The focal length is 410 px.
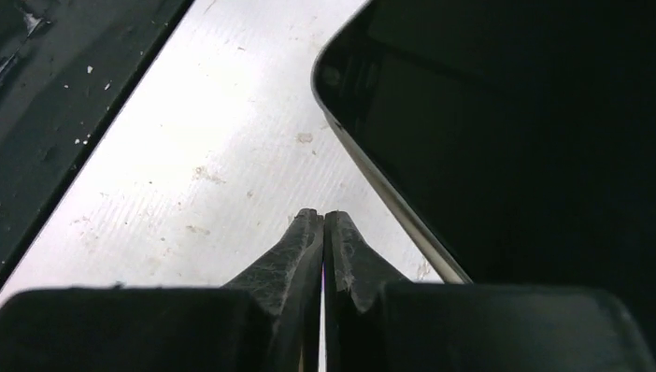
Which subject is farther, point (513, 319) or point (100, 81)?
point (100, 81)

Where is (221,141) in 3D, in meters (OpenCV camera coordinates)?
(-0.068, -0.029, 0.262)

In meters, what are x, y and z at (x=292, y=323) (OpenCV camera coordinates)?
(-0.006, 0.024, 0.071)

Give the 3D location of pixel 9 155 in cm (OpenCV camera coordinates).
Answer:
(-18.3, -1.8, 23.1)

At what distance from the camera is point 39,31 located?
240 millimetres

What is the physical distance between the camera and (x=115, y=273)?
24.0cm

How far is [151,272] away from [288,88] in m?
0.145

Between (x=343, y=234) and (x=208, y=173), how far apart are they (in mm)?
164

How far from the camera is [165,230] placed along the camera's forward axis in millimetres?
249

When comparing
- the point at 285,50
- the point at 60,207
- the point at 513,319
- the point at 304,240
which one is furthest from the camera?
the point at 285,50

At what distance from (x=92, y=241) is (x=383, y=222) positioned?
0.596 ft

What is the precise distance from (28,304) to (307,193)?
0.239 metres

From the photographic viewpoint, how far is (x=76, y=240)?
0.237 m

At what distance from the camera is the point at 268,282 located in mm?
83

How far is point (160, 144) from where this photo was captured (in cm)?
25.3

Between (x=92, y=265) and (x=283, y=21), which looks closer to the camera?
(x=92, y=265)

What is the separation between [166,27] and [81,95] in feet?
0.222

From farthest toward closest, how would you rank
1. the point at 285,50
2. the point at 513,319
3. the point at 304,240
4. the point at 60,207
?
the point at 285,50, the point at 60,207, the point at 304,240, the point at 513,319

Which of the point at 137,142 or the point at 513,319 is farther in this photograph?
the point at 137,142

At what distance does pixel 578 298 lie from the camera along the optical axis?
33 millimetres

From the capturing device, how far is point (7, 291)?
0.227 meters

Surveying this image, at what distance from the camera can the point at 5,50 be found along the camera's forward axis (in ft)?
0.769

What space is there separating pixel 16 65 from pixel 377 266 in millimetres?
258
